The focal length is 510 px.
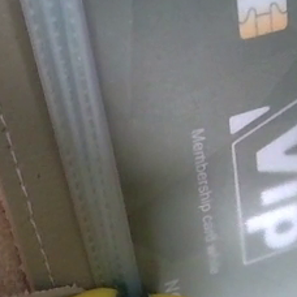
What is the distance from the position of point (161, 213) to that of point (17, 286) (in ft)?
0.090

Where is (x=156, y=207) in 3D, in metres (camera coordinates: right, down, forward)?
(0.001, 0.010, 0.089)

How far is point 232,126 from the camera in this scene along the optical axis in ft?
0.295

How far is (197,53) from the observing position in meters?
0.083

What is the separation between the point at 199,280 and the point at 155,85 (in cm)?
3.9

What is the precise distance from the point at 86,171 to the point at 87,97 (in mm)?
12

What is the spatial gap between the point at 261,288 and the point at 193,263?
17mm

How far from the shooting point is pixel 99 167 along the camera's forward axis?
0.083 metres

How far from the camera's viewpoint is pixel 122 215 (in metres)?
0.087

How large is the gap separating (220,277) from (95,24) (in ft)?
0.174

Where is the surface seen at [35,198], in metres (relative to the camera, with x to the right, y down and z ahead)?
(-0.018, 0.008, 0.083)

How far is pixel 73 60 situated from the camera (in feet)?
0.251

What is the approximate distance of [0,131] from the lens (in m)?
0.079

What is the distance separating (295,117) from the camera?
0.307 ft

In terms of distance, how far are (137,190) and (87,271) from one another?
0.054 ft

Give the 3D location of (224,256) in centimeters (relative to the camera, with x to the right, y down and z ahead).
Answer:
(1.4, 2.0, 9.7)

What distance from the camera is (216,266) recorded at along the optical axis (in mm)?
97

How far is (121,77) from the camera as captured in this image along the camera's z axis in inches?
3.16
